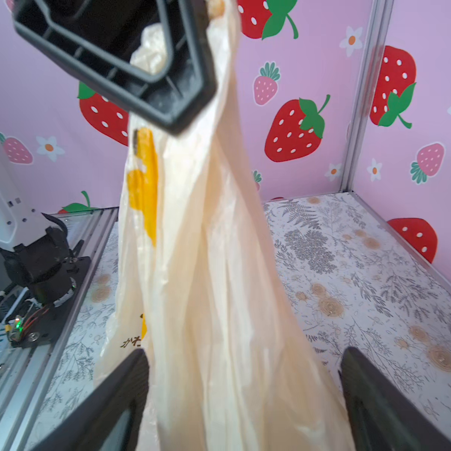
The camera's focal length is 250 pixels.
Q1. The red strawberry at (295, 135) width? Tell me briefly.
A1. Width-wise, the red strawberry at (295, 135) comes in at 16.0 cm.

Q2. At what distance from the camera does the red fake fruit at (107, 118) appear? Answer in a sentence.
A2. The photo places the red fake fruit at (107, 118) at a depth of 63.8 cm.

